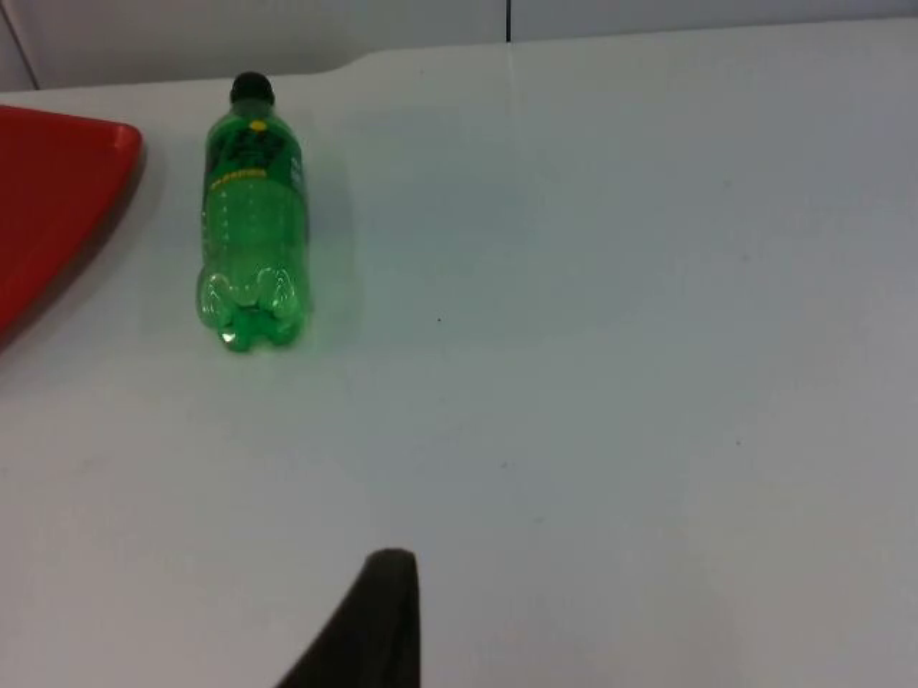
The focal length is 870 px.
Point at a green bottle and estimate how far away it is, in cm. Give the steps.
Position in the image: (253, 287)
Edges: (202, 212), (306, 212)
Apparent size = 306 − 202 = 104 px
Physical size ≈ 6.1 cm
Distance = focal length × physical size / apparent size = 870 × 6.1 / 104 = 51.0 cm
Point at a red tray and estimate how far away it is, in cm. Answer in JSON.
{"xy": [65, 165], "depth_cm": 63.4}
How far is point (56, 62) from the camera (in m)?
0.72
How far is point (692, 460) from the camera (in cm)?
45.5
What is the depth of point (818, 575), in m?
0.41
